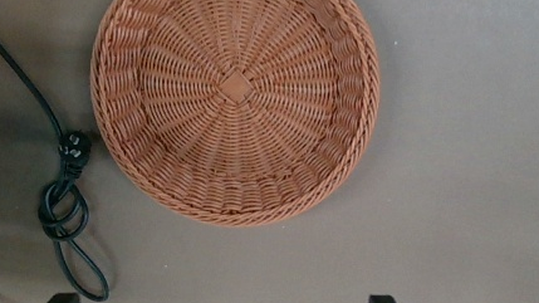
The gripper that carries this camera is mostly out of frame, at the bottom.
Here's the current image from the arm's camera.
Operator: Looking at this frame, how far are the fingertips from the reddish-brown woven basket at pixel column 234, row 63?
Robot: approximately 384 mm
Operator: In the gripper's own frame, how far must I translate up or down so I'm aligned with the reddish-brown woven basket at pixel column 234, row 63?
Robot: 80 mm up
